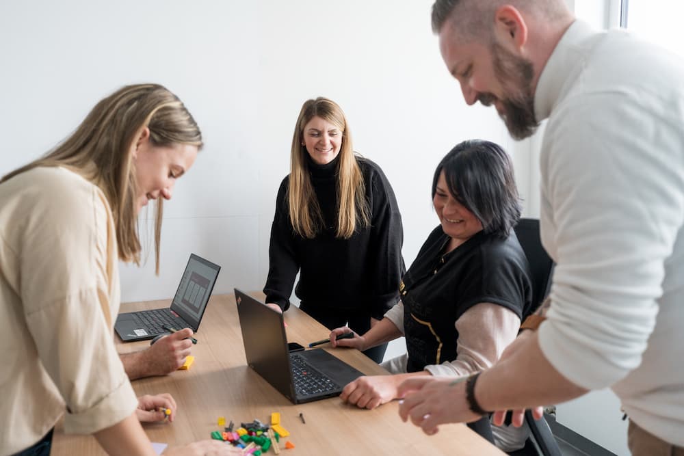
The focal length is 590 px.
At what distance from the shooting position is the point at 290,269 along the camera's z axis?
8.33ft

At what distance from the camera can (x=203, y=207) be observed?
2719 mm

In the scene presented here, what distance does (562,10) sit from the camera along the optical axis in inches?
36.4

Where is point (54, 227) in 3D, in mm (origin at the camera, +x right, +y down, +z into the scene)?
(-450, -1, 924)

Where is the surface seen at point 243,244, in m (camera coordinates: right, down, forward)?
(-0.47, 0.08, 2.81)

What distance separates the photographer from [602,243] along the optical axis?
75 centimetres

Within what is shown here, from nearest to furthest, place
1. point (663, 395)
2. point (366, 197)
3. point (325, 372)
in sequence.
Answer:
point (663, 395) < point (325, 372) < point (366, 197)

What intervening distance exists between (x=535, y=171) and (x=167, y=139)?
2.52 m

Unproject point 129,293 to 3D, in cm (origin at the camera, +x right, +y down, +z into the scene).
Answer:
(-95, 29, 264)

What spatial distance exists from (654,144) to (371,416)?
90 cm

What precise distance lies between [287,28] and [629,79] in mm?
2206

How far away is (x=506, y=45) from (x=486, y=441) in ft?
2.67

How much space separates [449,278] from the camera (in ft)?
5.61

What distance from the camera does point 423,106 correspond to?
311cm

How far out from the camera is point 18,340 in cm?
99

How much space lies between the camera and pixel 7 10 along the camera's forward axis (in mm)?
2352

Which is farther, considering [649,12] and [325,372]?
[649,12]

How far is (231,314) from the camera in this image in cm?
235

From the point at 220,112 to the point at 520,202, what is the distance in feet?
4.93

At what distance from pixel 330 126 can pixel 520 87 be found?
5.15 ft

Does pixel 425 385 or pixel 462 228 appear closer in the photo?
pixel 425 385

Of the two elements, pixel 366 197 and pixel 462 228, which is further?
pixel 366 197

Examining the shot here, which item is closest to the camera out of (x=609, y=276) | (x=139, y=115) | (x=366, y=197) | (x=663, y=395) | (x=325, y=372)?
(x=609, y=276)
